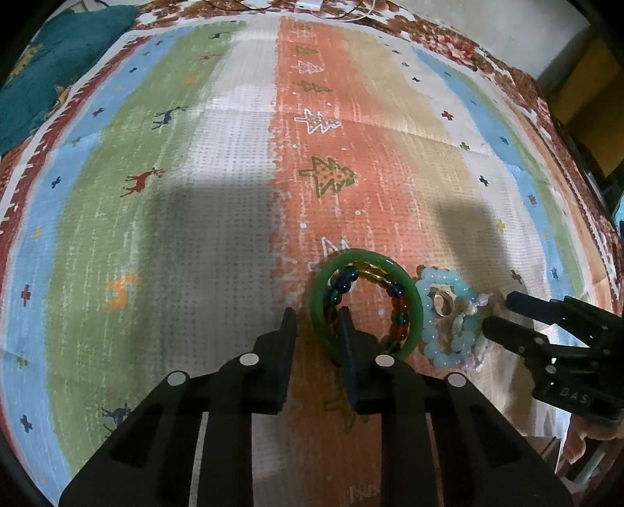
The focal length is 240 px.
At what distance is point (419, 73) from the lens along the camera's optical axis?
311 millimetres

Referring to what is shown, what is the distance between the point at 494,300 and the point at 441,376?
8.7cm

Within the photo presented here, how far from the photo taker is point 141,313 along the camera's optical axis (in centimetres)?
10.9

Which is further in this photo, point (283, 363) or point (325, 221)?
point (325, 221)

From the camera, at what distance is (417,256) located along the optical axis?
0.530 ft

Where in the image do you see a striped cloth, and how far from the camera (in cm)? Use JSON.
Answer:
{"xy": [242, 164], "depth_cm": 15.9}

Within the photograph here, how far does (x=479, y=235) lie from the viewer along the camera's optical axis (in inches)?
7.34

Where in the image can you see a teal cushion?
(59, 66)

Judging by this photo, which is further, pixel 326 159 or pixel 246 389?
pixel 326 159

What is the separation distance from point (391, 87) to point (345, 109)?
123 millimetres

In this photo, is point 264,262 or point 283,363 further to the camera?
point 264,262

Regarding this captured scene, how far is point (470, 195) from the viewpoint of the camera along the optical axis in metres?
0.203

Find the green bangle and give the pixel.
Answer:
(412,300)

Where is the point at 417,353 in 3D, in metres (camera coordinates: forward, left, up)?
(0.136, -0.065, -0.062)

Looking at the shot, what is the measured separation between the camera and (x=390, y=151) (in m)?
0.198

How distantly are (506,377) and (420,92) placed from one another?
0.376 metres

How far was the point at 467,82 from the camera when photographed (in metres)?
0.382

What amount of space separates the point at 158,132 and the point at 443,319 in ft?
0.907

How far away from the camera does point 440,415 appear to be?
0.059 metres

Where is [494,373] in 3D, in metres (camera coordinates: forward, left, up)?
(0.139, -0.146, -0.095)
